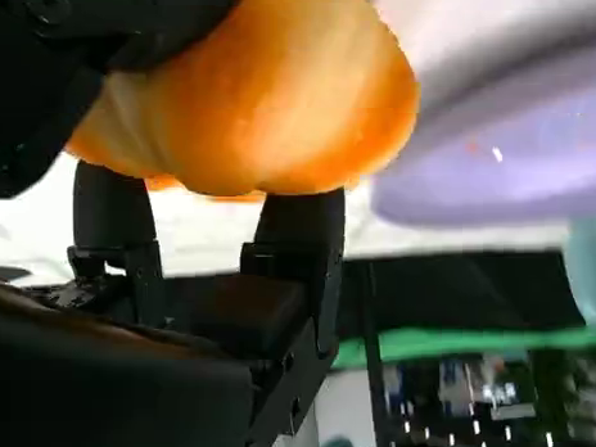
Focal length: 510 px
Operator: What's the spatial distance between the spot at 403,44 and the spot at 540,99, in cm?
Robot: I'd say 4.8 centimeters.
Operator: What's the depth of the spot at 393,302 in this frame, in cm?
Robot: Roughly 83.7 centimeters from the viewpoint.
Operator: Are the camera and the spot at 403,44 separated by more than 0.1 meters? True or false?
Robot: true
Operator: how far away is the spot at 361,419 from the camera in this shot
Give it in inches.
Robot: It's about 74.9 inches away.
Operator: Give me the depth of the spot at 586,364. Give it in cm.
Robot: Its depth is about 391.1 centimeters.
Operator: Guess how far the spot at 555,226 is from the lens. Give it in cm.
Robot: 51.6 centimeters.
